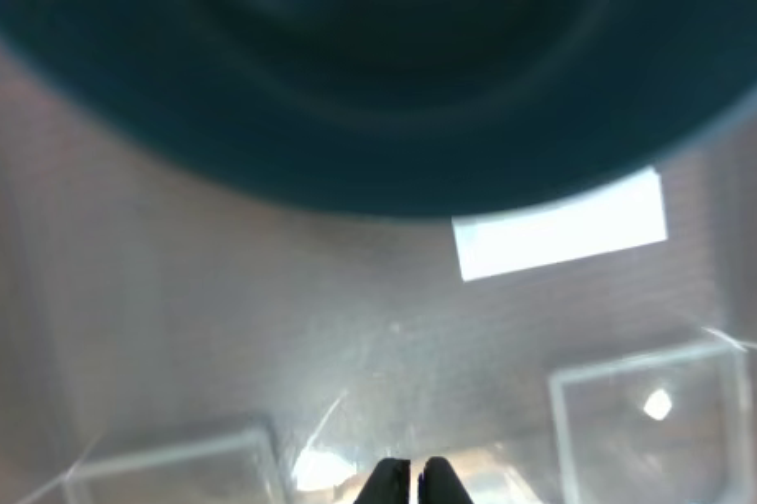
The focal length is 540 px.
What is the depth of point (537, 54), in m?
0.167
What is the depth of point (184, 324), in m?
0.178
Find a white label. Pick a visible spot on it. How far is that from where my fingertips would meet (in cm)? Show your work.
Where the fingertips would meet: at (396, 485), depth ≈ 9.5 cm
White label: at (564, 232), depth ≈ 18.2 cm
Ahead = object depth − fingertip depth = 18.2 − 9.5 = 8.7 cm
Right of the fingertips ≈ 5.6 cm
Down from the fingertips ≈ -5.6 cm
Straight-line distance = √(ahead² + right² + down²) = √(8.7² + 5.6² + (-5.6)²) = 11.8 cm
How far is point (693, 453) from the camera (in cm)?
20.1
